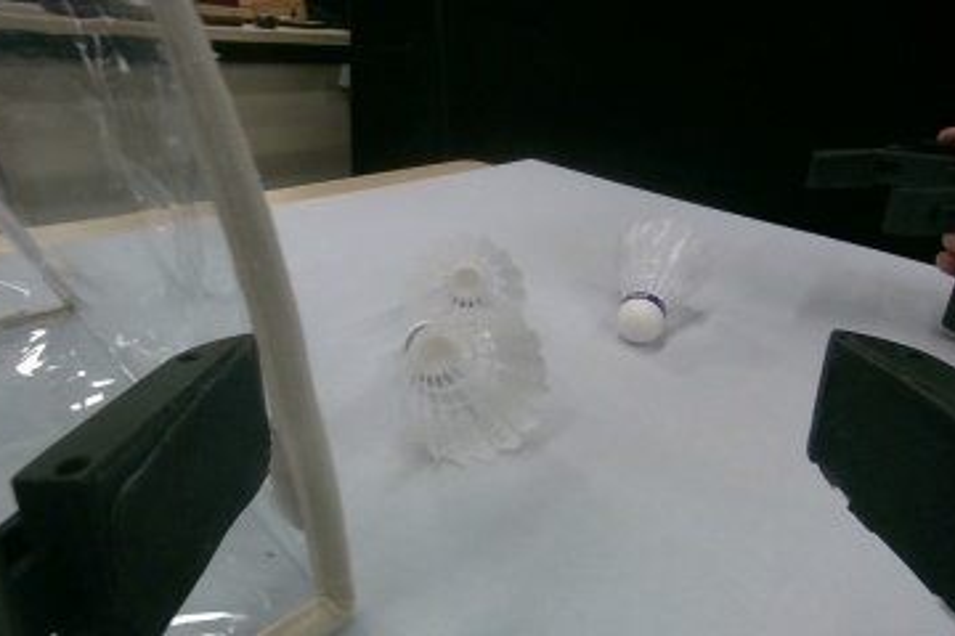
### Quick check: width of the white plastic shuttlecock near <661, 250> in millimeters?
I'd put it at 54 millimetres.

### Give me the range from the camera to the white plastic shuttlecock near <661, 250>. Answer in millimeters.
About 346 millimetres.

